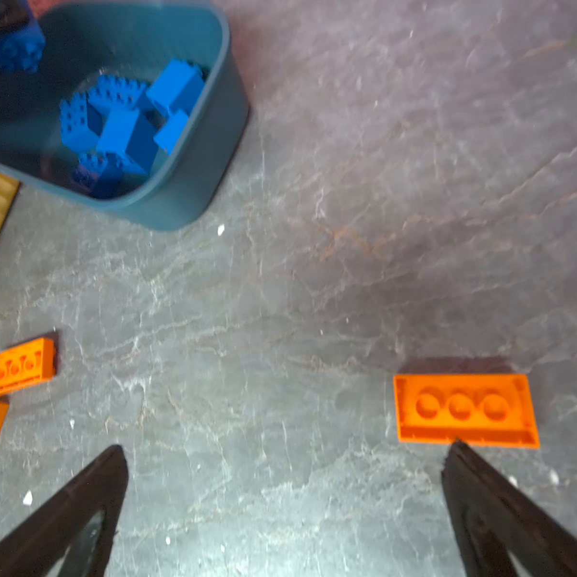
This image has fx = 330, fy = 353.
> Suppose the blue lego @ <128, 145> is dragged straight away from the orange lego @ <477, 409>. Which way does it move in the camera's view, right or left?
Left
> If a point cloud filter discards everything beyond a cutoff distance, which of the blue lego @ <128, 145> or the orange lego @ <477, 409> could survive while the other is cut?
The orange lego
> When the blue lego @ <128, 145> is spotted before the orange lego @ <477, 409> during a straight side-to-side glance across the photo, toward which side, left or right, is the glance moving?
Right
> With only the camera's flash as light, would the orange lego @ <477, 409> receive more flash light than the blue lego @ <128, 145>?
Yes
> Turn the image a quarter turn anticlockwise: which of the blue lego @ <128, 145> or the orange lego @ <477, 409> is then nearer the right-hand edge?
The orange lego
